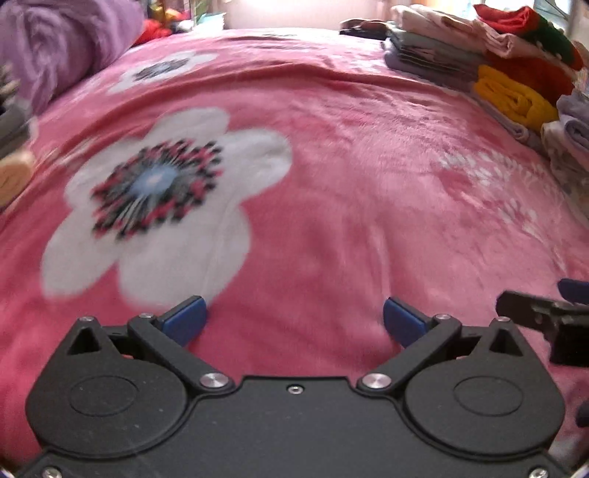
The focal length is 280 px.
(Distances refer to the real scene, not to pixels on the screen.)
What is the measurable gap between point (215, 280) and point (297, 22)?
3.37 m

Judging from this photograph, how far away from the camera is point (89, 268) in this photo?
145 mm

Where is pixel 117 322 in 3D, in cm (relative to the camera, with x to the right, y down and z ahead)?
(-10.1, 4.7, 12.5)

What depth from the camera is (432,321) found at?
3.66 inches

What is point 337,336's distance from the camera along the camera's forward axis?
132 millimetres

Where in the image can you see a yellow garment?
(515, 99)

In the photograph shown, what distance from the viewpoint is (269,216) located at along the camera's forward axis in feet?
0.60

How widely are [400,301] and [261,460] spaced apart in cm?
10.2

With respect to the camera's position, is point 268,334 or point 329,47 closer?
point 268,334

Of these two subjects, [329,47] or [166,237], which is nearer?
[166,237]

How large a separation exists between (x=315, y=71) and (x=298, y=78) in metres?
0.03

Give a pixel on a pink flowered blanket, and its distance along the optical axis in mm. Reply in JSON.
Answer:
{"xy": [331, 177], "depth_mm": 210}

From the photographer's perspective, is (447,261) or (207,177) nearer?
(447,261)

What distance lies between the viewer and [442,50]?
380mm

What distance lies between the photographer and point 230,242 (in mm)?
167

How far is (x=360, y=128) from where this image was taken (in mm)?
260

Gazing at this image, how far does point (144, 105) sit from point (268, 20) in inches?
123.33

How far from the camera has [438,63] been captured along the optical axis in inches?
15.88

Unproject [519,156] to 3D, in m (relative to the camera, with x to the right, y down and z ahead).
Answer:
(0.301, -0.111, 0.266)
